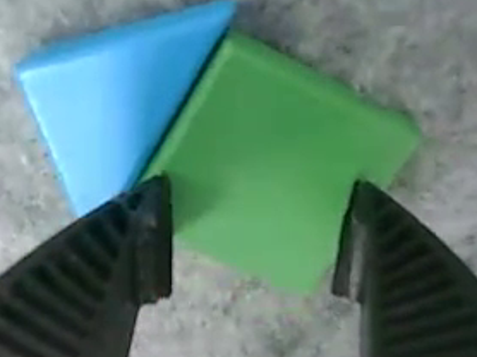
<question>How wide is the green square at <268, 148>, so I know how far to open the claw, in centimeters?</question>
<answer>2.9 centimeters</answer>
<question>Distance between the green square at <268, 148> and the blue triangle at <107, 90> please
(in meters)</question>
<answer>About 0.026 meters, straight-line.</answer>
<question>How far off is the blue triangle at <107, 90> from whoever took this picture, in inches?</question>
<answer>Approximately 4.5 inches.</answer>
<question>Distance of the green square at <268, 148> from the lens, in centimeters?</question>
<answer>11.7 centimeters from the camera.</answer>
